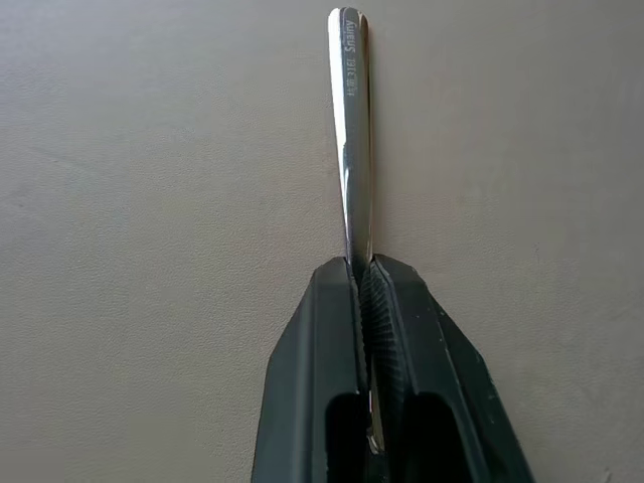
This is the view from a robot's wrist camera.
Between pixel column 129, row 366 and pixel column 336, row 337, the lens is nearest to pixel column 336, row 337.
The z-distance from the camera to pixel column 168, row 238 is 4.3 in.
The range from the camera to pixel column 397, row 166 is 4.5 in.
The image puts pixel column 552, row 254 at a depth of 4.1 in.
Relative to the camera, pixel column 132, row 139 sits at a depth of 4.9 in.
